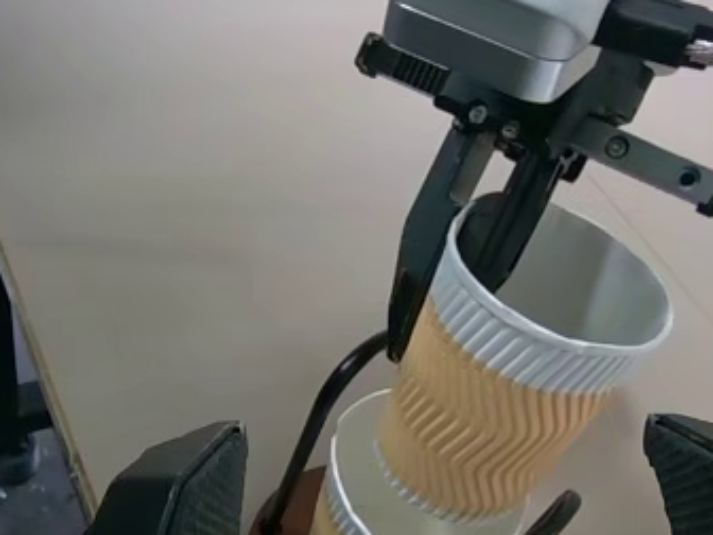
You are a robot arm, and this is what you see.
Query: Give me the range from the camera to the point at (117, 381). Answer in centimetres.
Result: Roughly 39.1 cm from the viewpoint.
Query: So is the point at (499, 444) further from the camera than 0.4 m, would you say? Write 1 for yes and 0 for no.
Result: 0
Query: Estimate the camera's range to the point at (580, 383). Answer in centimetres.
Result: Roughly 22.8 cm.
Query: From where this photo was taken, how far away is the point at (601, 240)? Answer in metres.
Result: I'd say 0.269 m.
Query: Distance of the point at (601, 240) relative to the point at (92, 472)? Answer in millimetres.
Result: It's about 233 mm.
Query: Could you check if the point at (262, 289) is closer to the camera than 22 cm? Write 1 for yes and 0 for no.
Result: 0
